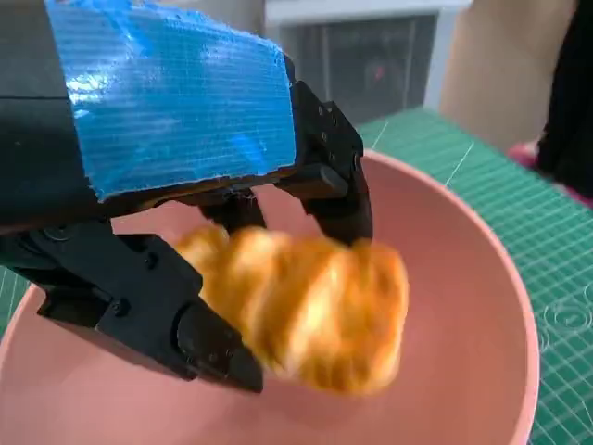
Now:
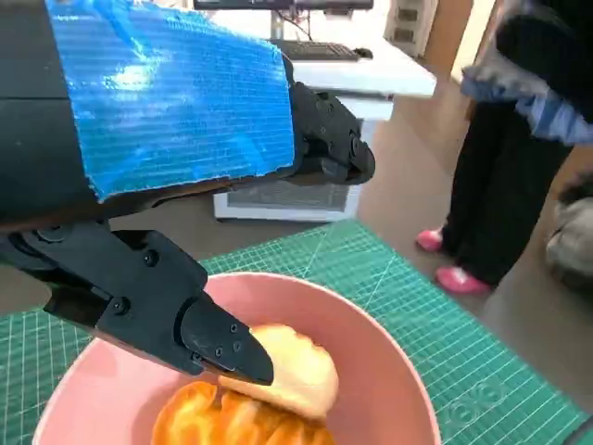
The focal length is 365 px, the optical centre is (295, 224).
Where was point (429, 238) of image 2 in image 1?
[522, 153]
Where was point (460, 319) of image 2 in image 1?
[565, 209]
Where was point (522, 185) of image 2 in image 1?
out of view
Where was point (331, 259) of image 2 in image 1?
[394, 150]
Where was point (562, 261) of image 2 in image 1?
out of view
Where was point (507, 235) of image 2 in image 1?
out of view
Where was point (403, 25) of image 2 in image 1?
out of view
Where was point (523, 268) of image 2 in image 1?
out of view
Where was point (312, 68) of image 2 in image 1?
out of view
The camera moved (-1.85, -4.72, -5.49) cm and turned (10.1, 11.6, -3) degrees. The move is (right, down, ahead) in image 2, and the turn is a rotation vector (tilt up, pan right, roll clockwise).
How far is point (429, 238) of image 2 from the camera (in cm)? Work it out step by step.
Match in image 1: (522, 153)
Lens distortion: small
Without the rotation = (522, 153) rotated by (-10.1, -11.6, 3) degrees = (429, 231)
Parallax in y = 231 - 238 = -7 px, too small to triangulate
Depth by eye ~ 149.1 cm
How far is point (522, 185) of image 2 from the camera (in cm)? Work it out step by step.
Match in image 1: out of view, so can't triangulate
Depth by eye ~ 103.1 cm
